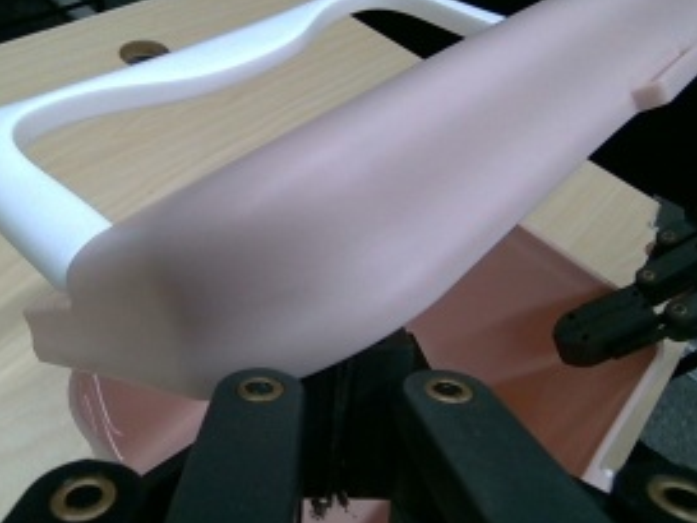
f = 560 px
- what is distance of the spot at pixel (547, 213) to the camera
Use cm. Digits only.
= 50.7
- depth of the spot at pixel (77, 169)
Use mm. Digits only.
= 406
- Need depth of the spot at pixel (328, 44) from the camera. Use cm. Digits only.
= 60.7
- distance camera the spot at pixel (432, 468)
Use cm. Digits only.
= 6.5
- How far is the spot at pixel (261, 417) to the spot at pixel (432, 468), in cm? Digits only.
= 2.1
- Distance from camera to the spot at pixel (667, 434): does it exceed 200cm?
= no
